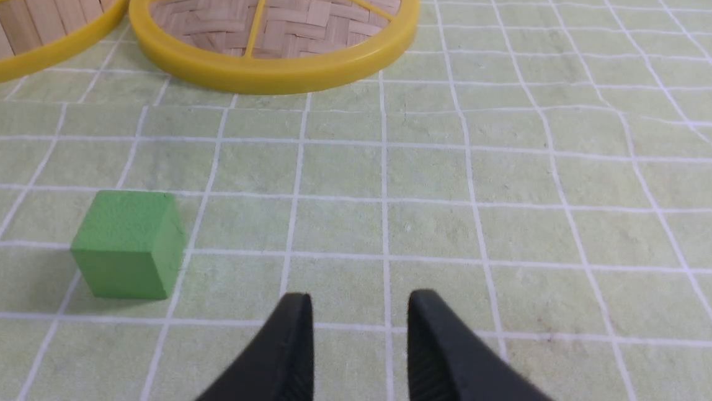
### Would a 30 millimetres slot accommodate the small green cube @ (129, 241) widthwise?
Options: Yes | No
No

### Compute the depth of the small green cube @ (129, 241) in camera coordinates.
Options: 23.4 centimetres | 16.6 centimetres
23.4 centimetres

